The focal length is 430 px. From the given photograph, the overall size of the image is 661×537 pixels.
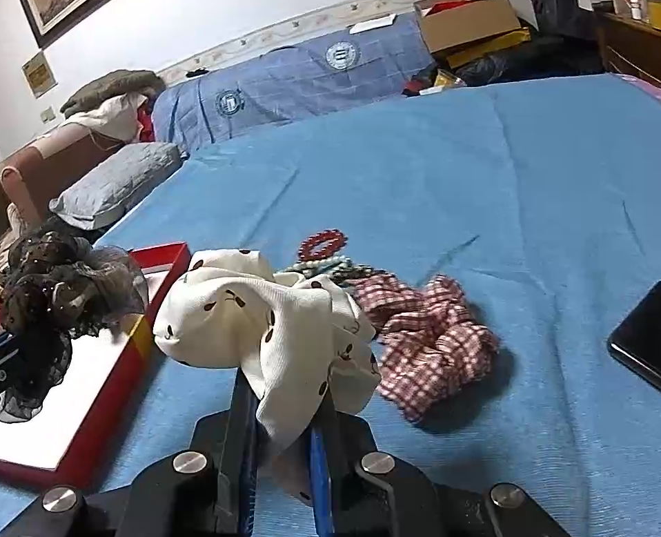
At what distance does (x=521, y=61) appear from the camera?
3.680 ft

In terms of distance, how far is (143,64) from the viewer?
2.046m

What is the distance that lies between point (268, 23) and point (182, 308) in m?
2.073

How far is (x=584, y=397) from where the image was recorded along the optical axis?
0.608 ft

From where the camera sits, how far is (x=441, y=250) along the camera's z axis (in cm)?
32.6

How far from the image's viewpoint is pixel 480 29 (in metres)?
1.161

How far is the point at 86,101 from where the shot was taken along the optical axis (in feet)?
5.684

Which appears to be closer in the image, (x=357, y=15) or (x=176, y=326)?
(x=176, y=326)

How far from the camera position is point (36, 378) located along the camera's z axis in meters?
0.163

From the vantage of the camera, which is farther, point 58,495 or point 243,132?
point 243,132

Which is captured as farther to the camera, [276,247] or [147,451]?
[276,247]

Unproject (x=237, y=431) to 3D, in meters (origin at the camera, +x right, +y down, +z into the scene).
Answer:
(-0.020, 0.036, 0.088)

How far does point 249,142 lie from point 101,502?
753mm

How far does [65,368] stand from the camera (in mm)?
178

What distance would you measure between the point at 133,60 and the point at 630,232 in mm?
2511

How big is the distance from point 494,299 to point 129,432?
25.9 centimetres

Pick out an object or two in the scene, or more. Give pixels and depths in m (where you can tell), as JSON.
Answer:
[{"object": "white cherry-print scrunchie", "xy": [263, 325], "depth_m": 0.110}, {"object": "blue bedspread", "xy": [525, 180], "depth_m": 0.377}, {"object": "red-and-white checked scrunchie", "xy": [428, 339], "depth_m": 0.219}, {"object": "pale green bead strand", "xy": [325, 268]}]

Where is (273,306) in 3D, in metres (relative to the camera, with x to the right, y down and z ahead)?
(-0.014, 0.009, 0.106)
